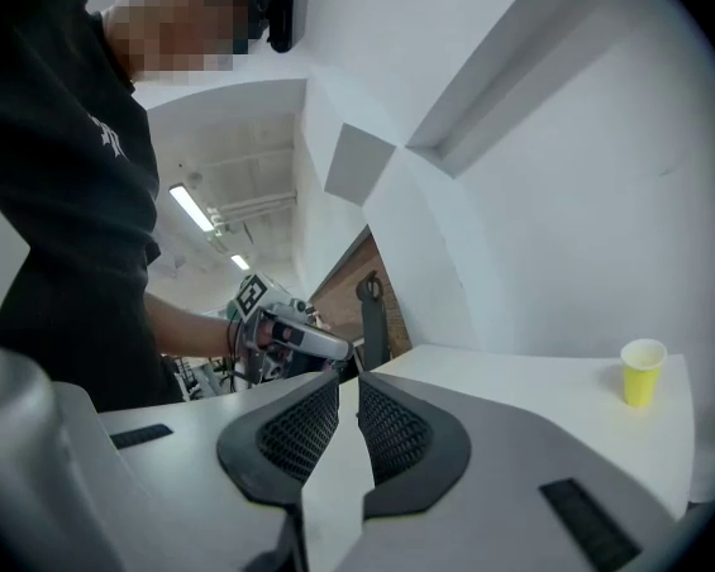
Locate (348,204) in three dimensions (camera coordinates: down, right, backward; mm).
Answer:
(-522, -53, -1166)

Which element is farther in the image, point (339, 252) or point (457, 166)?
point (339, 252)

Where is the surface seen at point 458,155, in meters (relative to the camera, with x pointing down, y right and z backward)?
(-0.436, 0.346, -0.531)

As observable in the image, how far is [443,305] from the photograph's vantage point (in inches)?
24.03

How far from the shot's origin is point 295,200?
8.541ft

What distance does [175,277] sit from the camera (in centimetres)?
409.2

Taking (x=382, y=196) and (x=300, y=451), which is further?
(x=382, y=196)

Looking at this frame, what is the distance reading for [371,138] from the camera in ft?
1.786

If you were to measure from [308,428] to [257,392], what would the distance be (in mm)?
29

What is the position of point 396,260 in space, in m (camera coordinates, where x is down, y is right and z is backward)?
(-0.107, 0.163, -0.784)

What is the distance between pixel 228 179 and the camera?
2.044 meters

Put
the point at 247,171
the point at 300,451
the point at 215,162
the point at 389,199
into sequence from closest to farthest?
the point at 300,451 → the point at 389,199 → the point at 215,162 → the point at 247,171

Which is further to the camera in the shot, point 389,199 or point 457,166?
point 389,199

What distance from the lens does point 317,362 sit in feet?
0.816

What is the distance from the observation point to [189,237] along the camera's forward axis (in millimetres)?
3011

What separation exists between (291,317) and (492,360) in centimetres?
50.0

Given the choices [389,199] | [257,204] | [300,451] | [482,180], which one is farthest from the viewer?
[257,204]

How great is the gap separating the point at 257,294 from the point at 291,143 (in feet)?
8.092

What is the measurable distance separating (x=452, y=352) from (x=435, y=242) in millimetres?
355

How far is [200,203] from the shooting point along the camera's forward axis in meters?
1.960

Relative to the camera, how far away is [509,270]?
521mm

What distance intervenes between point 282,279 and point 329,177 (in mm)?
4455

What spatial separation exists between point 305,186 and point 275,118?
82.2 cm
